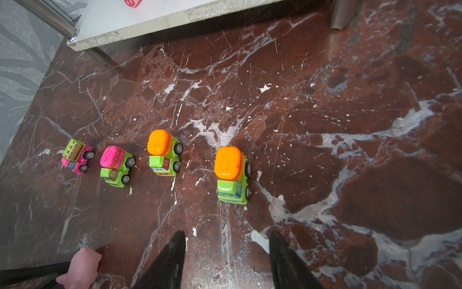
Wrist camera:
<question>To correct an aim that landed on the pink pig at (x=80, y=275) when the orange-topped car at (x=164, y=146) was the target, which way in the image should it move, right or left?</question>
<answer>right</answer>
<question>Sweeping the orange-topped car at (x=164, y=146) closer to the pink-and-green car at (x=77, y=154): fingers go on which side of the orange-topped car at (x=164, y=146), right or left, in the camera view?</question>
<answer>right</answer>
<question>If a crop mistakenly cut the pink pig out of the photo, which half was removed, left or right?</question>
<answer>left</answer>
<question>If you had to point to where the pink-and-green car at (x=77, y=154) isn't, would you point right or left of centre?</question>
<answer>right</answer>
